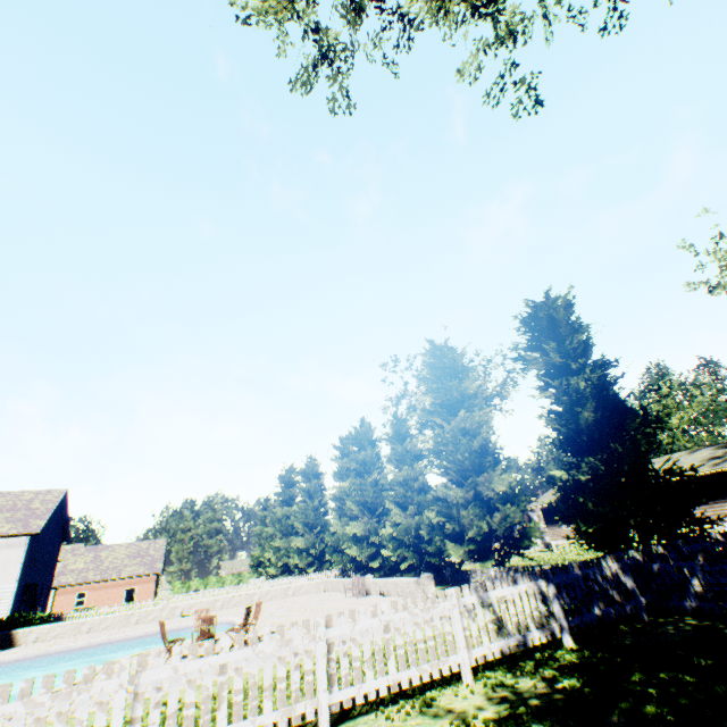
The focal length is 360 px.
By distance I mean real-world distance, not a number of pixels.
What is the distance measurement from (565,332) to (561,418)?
409 centimetres

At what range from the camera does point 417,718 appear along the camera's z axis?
5.40 metres

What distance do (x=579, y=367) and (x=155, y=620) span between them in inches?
1138

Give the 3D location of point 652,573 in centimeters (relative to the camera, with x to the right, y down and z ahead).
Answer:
(753, 546, 947)

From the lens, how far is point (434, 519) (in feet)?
57.9

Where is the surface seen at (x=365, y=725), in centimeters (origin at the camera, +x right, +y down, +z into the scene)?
(3, 539, 542)

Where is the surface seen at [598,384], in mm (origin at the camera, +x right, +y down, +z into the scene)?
(9327, 836, 14453)

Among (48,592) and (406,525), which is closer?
(406,525)

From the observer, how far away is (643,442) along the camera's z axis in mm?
15195

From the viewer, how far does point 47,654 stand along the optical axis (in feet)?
57.7

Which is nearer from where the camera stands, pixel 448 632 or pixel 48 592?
pixel 448 632

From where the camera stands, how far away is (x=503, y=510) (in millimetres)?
17297

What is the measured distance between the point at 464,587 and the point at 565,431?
952cm

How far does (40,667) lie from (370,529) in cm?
1845

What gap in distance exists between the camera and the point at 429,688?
6285mm

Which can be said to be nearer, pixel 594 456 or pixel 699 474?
pixel 594 456

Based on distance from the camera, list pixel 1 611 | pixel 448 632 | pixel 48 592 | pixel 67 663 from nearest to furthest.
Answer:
pixel 448 632, pixel 67 663, pixel 1 611, pixel 48 592

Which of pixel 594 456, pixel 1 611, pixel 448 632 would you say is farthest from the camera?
pixel 1 611

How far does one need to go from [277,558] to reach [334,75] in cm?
4496

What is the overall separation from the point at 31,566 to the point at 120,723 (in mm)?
37085

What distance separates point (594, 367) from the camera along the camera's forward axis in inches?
602

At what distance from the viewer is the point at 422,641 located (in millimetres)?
6434

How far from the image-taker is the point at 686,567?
850 cm
